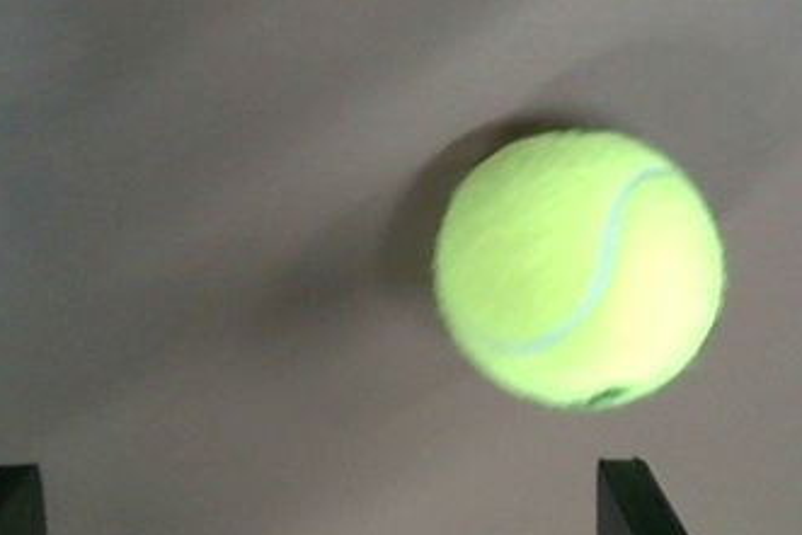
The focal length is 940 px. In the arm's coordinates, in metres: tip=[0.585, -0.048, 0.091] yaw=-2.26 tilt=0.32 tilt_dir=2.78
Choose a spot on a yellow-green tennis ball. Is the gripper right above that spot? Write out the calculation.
Yellow-green tennis ball: at (580, 248)
Spot straight below the gripper: (299, 211)
Error right in the picture: about 0.060 m
Error up in the picture: about 0.016 m, after correcting for the viewing angle (in raw pixels, the point is below the landing spot)
Picture right, in the arm's axes = (cos(yaw), sin(yaw)) = (cos(-2.26), sin(-2.26)) = (-0.636, -0.772)
Picture up, in the arm's axes = (-sin(yaw), cos(yaw)) = (0.772, -0.636)
Move = error right * picture right + error up * picture up = 0.060 * (-0.636, -0.772) + 0.016 * (0.772, -0.636) = (-0.026, -0.056) m
Target = tip + move = (0.585, -0.048) + (-0.026, -0.056) = (0.559, -0.104) m
Length of the move = sqrt((-0.026)^2 + (-0.056)^2) = 0.062 m
Lined up (within 0.02 m)? 0.062 >= 0.02, so no
